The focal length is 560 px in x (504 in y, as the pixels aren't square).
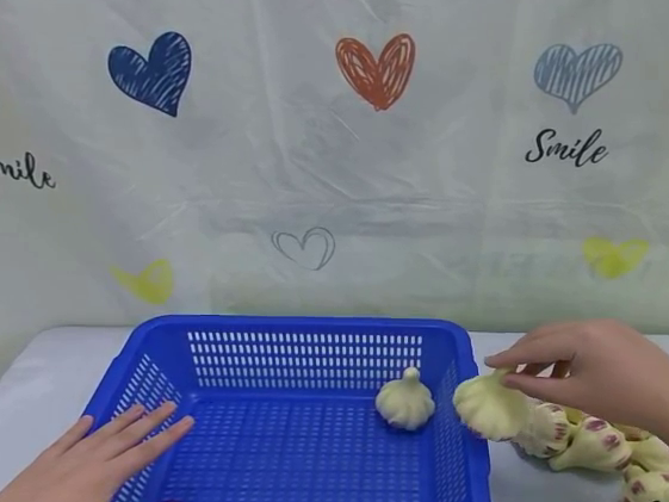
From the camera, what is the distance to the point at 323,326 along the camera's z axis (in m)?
0.61

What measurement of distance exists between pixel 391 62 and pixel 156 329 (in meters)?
0.38

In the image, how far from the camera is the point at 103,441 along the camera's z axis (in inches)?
18.09

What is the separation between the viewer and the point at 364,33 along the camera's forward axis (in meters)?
0.56

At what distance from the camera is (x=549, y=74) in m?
0.56

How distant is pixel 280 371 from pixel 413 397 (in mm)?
165

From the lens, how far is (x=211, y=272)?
2.457 feet

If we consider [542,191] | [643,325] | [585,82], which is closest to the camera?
[585,82]

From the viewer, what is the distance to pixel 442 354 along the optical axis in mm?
576

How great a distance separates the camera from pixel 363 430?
0.58m

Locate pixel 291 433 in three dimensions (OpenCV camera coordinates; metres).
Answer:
(-0.046, 0.217, 0.590)

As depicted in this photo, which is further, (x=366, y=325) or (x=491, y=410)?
(x=366, y=325)

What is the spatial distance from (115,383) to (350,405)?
237 millimetres

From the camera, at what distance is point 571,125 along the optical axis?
0.58 meters

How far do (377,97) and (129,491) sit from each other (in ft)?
1.59

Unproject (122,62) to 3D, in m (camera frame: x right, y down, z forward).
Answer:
(-0.195, -0.193, 0.590)

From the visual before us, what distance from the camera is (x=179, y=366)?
630 millimetres

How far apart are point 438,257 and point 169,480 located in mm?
416

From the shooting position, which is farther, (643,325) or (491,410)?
(643,325)

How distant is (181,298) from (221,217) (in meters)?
0.12

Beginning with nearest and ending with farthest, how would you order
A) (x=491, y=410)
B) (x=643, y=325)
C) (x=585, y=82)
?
1. (x=491, y=410)
2. (x=585, y=82)
3. (x=643, y=325)

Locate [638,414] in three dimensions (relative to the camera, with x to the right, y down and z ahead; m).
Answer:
(0.199, 0.118, 0.335)
